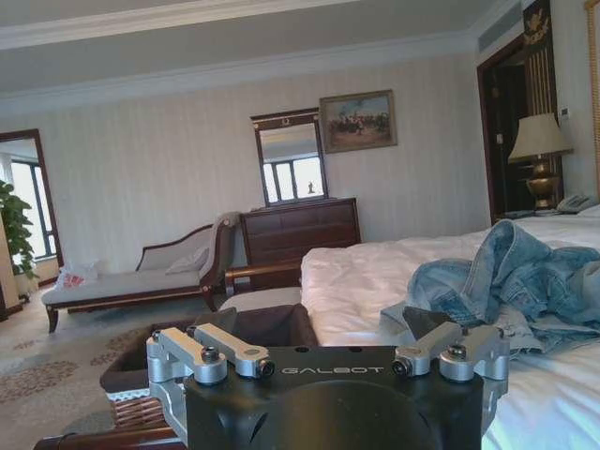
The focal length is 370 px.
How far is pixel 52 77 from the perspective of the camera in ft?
11.943

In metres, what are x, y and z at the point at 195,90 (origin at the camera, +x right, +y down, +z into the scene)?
(-1.150, -1.512, 4.012)

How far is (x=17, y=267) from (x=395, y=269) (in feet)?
17.953

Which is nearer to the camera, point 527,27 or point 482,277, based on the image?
point 482,277

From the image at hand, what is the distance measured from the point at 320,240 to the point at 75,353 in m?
2.265

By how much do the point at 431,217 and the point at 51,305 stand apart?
13.005 feet

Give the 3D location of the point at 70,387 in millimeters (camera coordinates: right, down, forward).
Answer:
(-1394, 959, 2219)

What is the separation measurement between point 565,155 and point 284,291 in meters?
2.525

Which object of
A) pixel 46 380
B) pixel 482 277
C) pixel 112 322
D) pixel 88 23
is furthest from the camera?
pixel 112 322

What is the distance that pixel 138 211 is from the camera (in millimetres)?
4093

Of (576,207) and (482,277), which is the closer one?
(482,277)

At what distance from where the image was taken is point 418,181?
415.8 cm

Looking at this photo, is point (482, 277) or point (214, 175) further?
point (214, 175)

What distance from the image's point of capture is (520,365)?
0.640 meters

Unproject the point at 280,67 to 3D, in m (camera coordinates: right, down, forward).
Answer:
(-0.222, -1.761, 4.024)

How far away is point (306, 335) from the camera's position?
0.851m

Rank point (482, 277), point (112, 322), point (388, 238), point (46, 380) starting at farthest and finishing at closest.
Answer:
point (388, 238) → point (112, 322) → point (46, 380) → point (482, 277)

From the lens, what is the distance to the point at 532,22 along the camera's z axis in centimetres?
303.2

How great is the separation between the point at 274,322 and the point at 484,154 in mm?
3945

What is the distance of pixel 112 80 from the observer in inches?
154.61

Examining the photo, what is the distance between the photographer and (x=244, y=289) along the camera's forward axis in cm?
380.2

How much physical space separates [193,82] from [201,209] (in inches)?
54.19

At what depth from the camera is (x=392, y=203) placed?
416.9 cm
